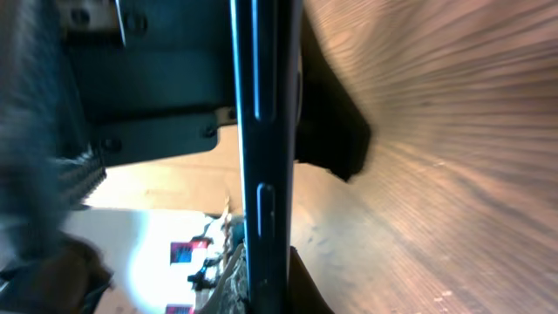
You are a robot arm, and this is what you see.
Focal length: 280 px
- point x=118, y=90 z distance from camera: 0.11 m
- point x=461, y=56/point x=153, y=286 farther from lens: Point x=153, y=286
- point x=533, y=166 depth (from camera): 0.14 m
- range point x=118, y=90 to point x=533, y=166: 0.20 m
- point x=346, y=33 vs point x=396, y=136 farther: Point x=346, y=33
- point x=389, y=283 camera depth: 0.24 m
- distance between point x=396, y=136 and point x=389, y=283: 0.13 m
